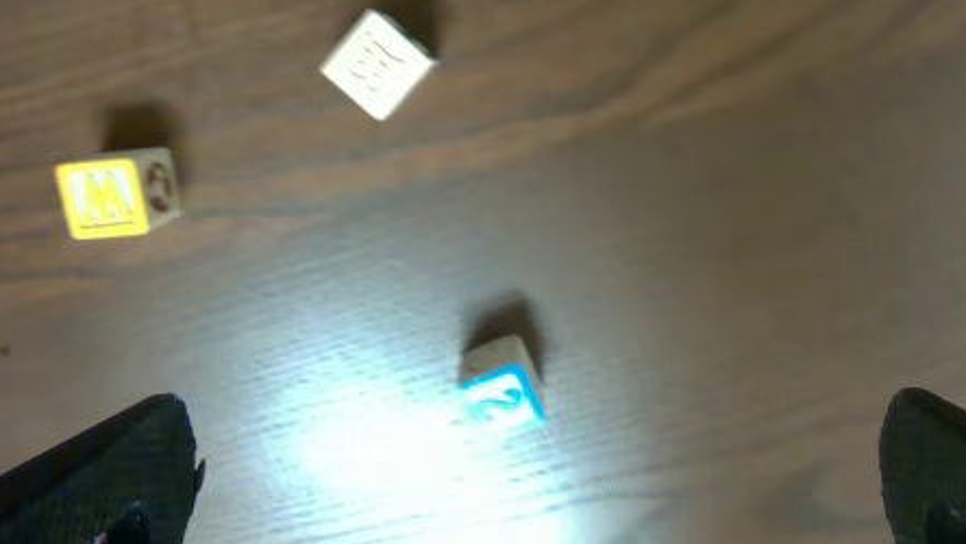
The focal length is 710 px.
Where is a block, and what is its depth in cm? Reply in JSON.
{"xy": [120, 188], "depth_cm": 27.2}
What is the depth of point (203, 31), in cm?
29.0
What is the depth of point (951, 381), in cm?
33.0
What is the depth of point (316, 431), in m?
0.326
